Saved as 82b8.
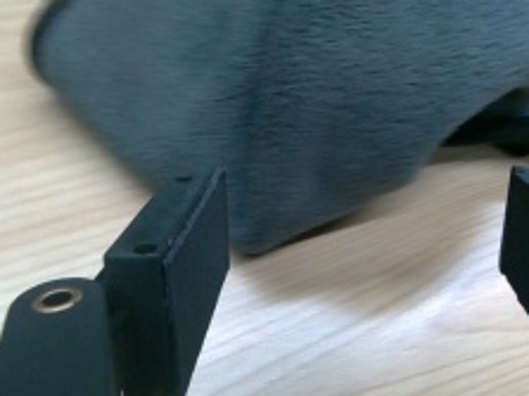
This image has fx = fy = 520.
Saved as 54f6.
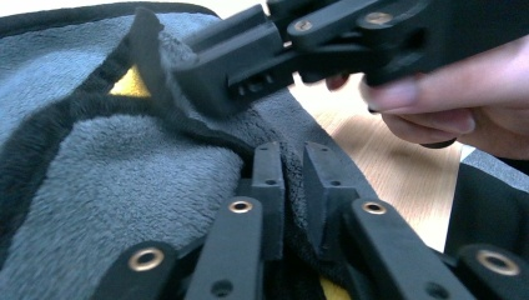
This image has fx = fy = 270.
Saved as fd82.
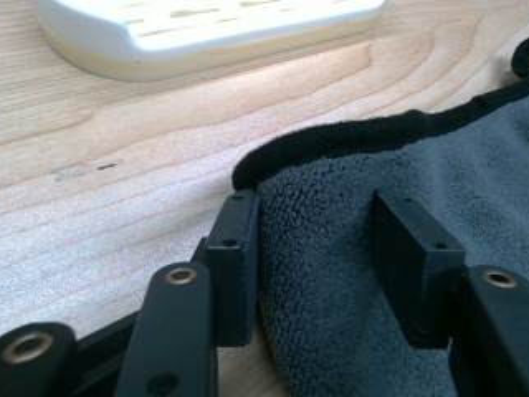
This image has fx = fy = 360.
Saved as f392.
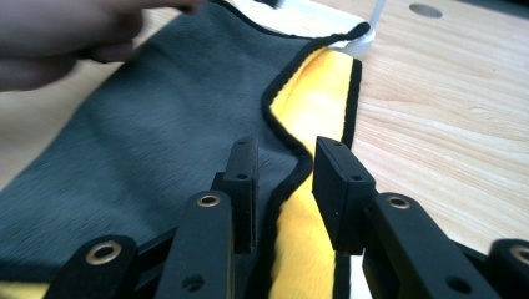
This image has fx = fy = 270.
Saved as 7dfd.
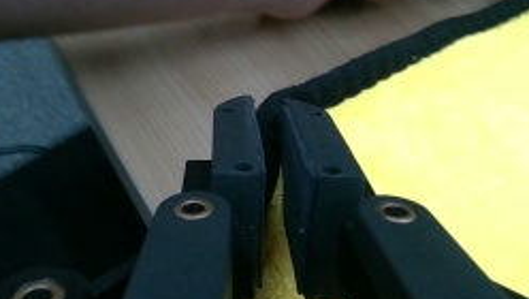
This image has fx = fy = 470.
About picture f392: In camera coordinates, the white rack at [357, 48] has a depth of 27.7 cm.
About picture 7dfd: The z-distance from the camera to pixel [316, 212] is 8.0 cm.
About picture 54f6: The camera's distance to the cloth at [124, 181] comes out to 9.0 cm.
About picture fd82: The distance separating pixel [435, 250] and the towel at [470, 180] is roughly 8.3 cm.
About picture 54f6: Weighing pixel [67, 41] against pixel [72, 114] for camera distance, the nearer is pixel [72, 114].
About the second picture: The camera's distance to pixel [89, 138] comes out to 9.3 cm.
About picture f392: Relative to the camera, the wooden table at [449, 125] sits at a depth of 24.0 cm.
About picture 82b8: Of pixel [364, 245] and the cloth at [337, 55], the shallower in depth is the cloth at [337, 55].
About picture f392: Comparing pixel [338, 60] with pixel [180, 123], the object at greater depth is pixel [338, 60].
